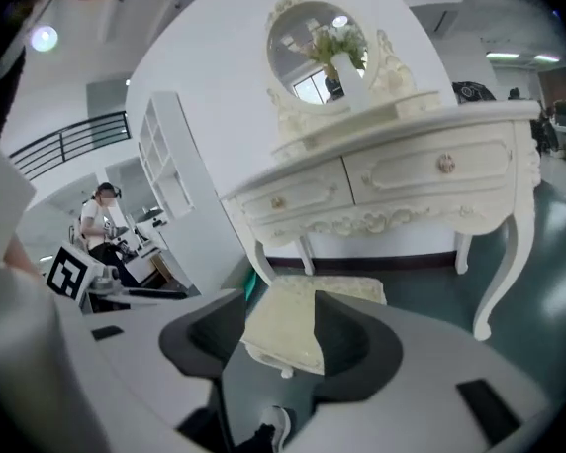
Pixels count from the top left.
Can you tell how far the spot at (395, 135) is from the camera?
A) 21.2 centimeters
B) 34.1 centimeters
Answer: A
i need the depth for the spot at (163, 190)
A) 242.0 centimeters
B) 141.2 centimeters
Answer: B
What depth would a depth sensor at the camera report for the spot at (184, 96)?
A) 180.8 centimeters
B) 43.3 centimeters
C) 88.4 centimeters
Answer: C
